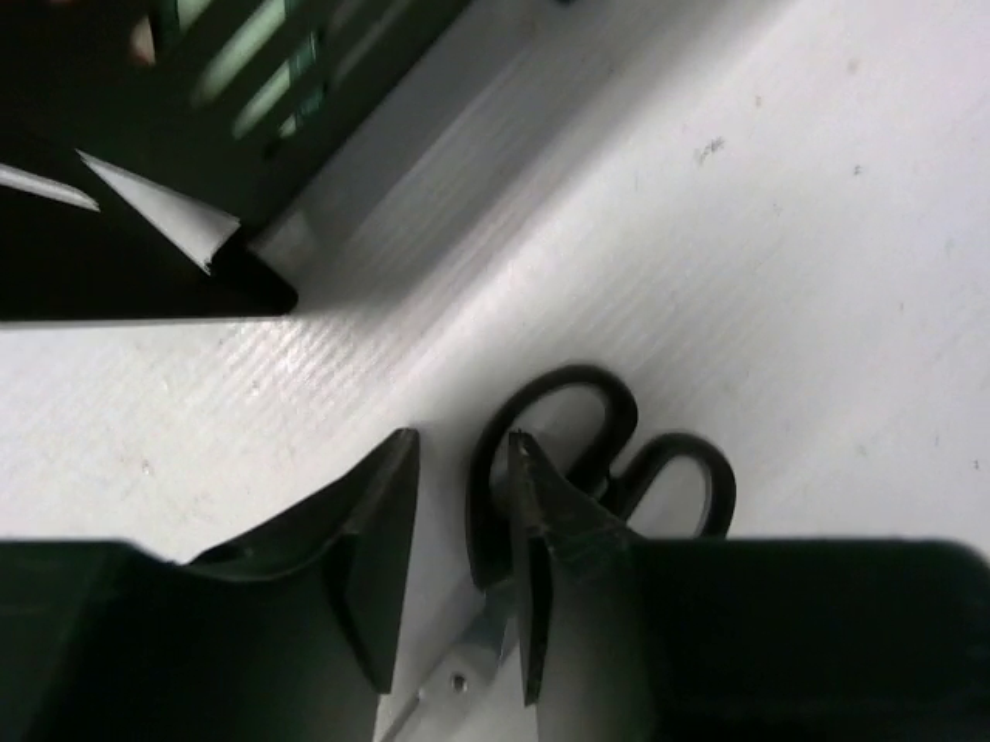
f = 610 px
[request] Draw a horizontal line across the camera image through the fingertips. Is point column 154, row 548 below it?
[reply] yes
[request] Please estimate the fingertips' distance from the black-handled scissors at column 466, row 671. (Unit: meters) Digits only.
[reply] 0.060
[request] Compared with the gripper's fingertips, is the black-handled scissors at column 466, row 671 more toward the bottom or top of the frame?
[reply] bottom
